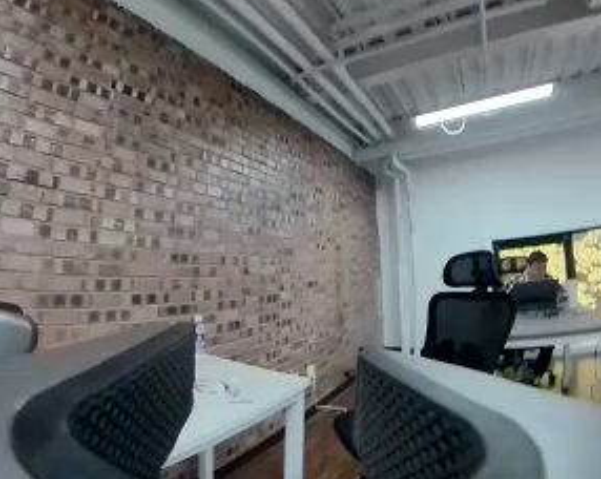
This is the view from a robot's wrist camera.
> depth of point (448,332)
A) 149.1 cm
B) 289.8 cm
A
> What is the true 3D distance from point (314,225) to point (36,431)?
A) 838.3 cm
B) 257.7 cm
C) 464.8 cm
B
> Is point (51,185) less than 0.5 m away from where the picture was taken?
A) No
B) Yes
A
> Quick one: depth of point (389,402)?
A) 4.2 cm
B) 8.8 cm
B
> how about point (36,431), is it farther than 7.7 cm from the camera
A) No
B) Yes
A
